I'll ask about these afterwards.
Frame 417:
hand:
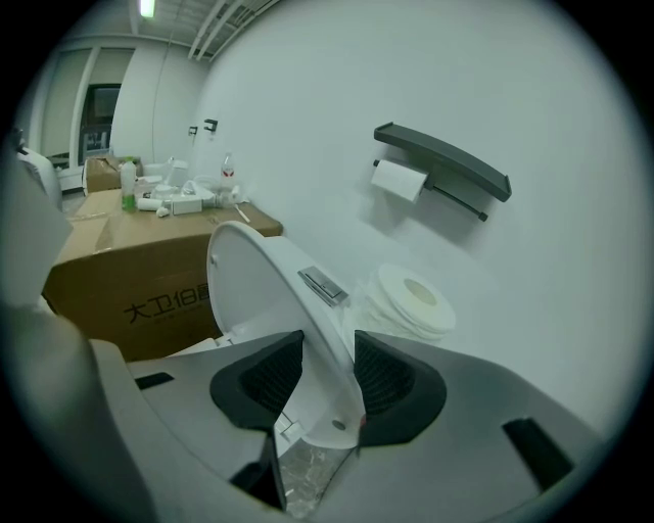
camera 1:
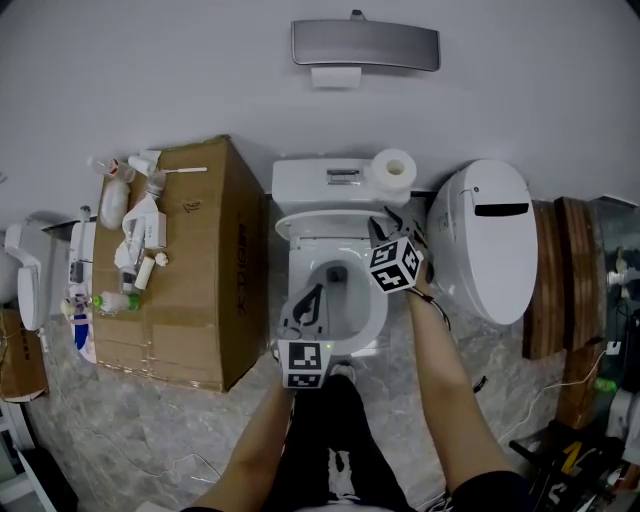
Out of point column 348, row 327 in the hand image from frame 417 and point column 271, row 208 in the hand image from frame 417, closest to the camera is point column 348, row 327 in the hand image from frame 417.
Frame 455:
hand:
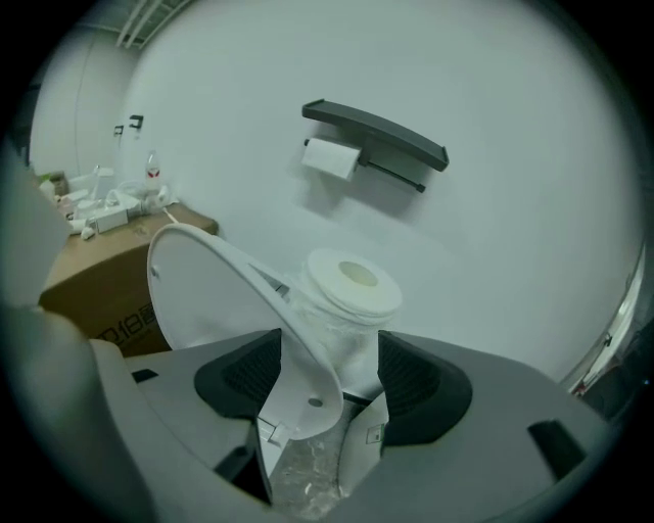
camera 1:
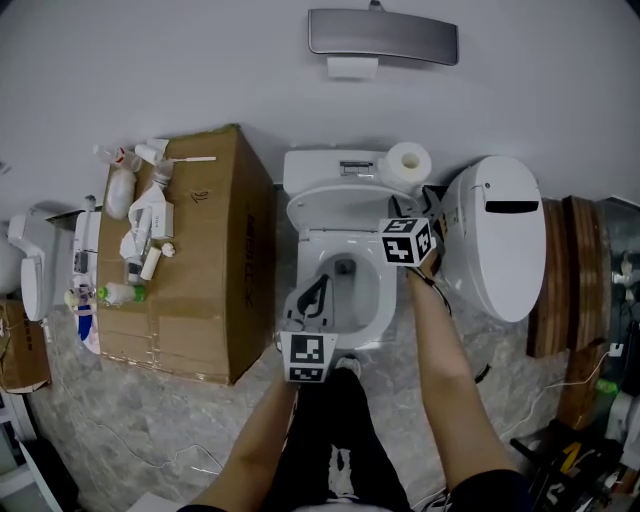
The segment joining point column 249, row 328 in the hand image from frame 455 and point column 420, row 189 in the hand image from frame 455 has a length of 14.3 inches.
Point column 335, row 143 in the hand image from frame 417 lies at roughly 15.9 inches from the camera.
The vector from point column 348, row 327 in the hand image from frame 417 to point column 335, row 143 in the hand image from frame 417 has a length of 19.2 inches.
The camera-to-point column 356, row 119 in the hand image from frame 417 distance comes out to 13.7 inches.
